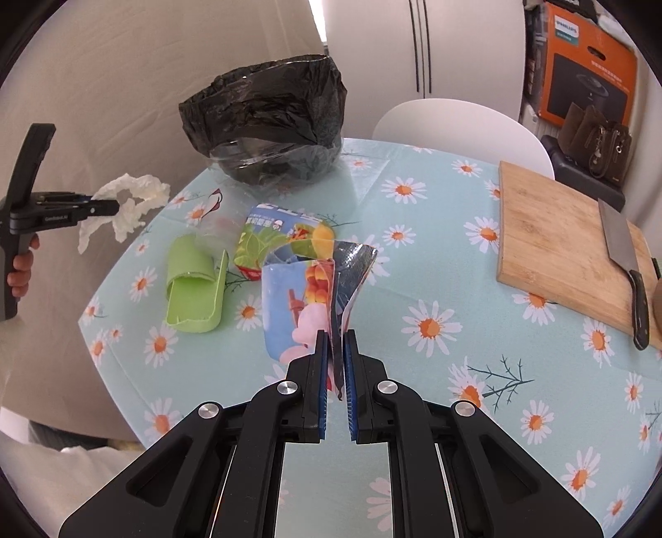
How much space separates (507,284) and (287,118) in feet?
0.99

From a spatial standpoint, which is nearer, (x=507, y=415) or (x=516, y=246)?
(x=507, y=415)

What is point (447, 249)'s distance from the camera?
264 millimetres

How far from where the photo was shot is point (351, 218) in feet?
1.04

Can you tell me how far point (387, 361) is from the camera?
0.21 m

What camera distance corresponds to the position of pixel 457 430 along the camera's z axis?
55 mm

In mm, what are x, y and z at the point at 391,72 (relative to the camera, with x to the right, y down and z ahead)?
(311, -1024, 956)

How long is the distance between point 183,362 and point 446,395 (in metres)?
0.26

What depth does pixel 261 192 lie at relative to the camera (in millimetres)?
375

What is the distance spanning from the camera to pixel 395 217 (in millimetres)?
306

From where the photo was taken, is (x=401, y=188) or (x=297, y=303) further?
(x=401, y=188)

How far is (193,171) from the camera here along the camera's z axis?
2.234ft

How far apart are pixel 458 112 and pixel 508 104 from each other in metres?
0.84

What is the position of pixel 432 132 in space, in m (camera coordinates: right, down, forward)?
(0.209, -0.292, 0.432)

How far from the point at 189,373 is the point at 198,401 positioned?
0.04 metres

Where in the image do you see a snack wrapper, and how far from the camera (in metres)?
[310, 289], 0.138 metres

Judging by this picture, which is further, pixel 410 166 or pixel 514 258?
pixel 410 166

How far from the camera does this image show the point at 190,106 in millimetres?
234
